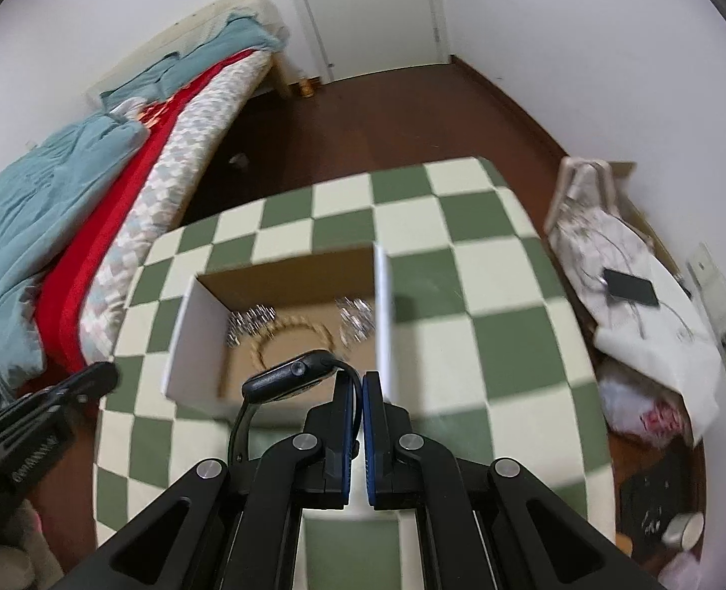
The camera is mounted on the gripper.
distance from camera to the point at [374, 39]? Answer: 153.2 cm
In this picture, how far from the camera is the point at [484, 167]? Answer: 35.8 cm
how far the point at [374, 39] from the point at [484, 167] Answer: 192.6 cm
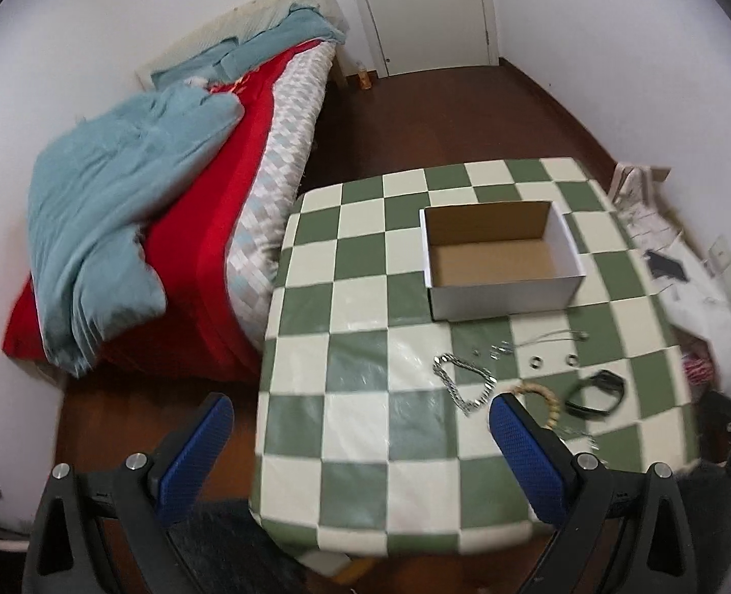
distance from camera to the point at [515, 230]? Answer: 38.1 cm
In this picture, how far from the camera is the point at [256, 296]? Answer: 48.0 cm
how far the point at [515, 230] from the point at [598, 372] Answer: 21.4 cm
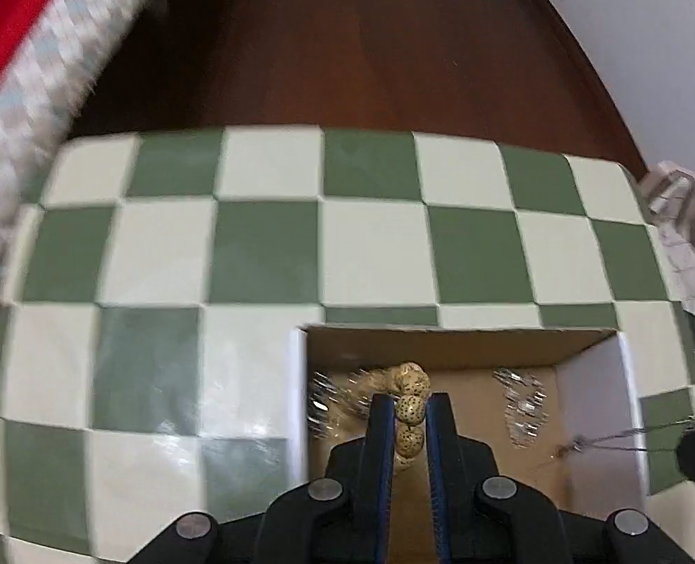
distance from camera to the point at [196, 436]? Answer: 22.2 cm
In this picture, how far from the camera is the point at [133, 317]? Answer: 24.5 cm
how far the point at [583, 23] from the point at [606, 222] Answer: 123.7 cm
